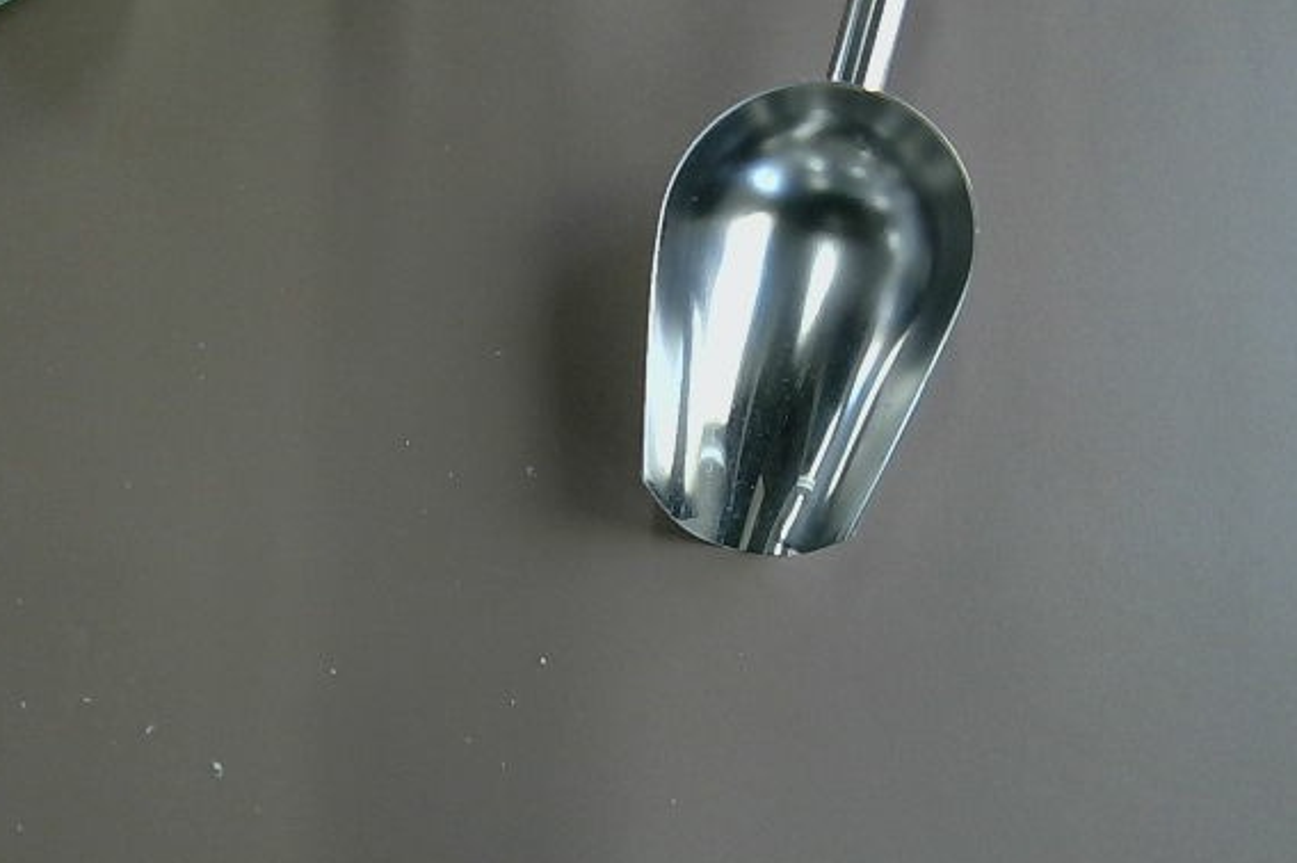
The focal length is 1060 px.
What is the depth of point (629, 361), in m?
0.362
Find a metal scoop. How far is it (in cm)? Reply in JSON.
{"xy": [814, 240], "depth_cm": 34.0}
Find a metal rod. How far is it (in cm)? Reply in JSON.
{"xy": [875, 5], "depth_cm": 32.5}
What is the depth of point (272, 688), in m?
0.352
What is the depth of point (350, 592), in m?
0.355
